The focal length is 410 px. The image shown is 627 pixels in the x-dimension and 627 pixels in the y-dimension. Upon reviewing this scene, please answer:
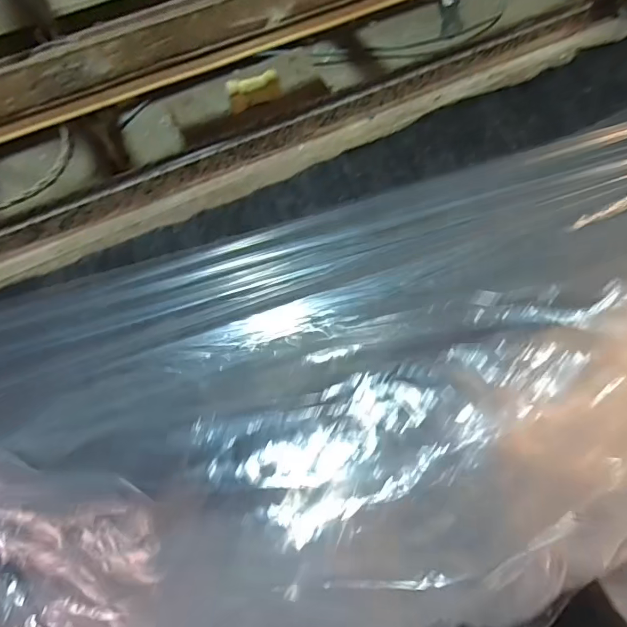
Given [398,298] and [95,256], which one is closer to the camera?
[398,298]

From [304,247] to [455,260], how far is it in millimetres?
122

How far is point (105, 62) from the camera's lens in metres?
0.28

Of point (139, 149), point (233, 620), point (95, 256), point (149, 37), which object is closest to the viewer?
point (149, 37)

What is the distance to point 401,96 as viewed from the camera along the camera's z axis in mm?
405

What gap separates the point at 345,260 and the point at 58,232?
25.4 centimetres

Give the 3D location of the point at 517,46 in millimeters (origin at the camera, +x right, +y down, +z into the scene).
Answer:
(205, -269, 417)

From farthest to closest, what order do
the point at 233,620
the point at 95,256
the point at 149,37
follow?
the point at 95,256 > the point at 233,620 > the point at 149,37

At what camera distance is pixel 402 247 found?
339mm

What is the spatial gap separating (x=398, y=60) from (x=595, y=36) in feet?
0.68

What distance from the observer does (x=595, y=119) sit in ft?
1.27

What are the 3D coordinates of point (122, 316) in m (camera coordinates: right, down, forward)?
(-0.149, 0.003, 0.322)

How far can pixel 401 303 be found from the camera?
0.30 metres

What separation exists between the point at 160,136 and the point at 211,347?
0.782ft

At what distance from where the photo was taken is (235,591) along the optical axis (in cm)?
32.7

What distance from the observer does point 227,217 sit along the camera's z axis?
14.40 inches

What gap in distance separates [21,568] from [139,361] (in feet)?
0.45

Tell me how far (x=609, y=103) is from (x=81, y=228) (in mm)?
505

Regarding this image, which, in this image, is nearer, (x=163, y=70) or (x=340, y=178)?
(x=163, y=70)

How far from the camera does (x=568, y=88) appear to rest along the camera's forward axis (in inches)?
15.95

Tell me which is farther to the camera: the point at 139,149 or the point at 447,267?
the point at 139,149

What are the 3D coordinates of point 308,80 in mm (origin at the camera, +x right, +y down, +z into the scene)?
(-5, -225, 400)

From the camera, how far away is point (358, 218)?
349 millimetres
